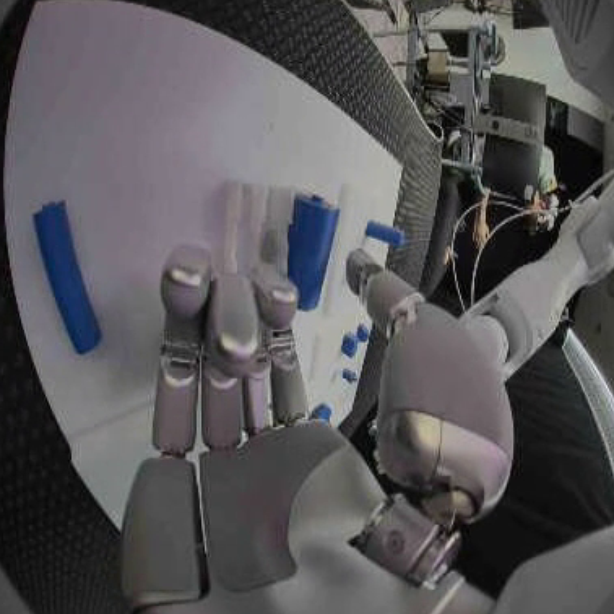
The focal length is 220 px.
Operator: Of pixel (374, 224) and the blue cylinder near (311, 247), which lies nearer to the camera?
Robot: blue cylinder near (311, 247)
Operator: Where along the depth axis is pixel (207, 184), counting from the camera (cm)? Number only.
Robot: 10
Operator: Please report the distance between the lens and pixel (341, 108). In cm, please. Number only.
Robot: 16
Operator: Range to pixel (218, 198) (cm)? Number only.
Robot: 11
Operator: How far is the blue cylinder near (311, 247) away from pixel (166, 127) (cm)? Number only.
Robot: 10
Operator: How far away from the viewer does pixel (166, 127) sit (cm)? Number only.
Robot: 8
